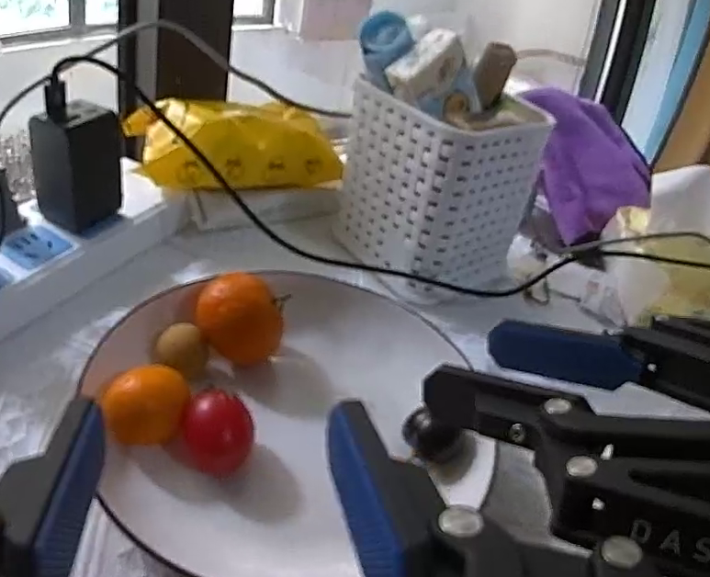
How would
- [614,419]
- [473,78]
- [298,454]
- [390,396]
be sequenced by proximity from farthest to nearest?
1. [473,78]
2. [390,396]
3. [298,454]
4. [614,419]

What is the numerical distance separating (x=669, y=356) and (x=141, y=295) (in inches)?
10.27

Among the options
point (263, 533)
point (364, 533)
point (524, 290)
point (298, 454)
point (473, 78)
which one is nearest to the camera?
point (364, 533)

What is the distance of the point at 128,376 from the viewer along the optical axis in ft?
0.676

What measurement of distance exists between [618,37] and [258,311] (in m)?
0.877

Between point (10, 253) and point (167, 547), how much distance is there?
0.188 m

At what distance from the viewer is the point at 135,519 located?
0.170m

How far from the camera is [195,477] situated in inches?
8.22

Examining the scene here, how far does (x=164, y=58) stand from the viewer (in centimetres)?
35.8

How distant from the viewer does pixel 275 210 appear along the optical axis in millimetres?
370

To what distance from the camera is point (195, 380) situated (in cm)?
24.9

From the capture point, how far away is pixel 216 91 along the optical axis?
40.0 cm

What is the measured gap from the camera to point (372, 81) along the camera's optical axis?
30.4 cm

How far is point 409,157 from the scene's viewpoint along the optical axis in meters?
0.302

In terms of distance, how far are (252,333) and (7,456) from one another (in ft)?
0.398

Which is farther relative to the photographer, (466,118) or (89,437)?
(466,118)

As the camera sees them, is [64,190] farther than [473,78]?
No

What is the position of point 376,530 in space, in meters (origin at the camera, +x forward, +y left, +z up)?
(0.087, -0.005, -0.039)

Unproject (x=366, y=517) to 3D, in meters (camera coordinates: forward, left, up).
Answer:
(0.092, -0.004, -0.039)

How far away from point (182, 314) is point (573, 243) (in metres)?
0.289

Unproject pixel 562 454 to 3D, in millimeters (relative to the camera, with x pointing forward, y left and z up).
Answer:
(127, -52, -39)

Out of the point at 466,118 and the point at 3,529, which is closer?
the point at 3,529

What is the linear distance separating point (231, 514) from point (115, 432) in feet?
0.186
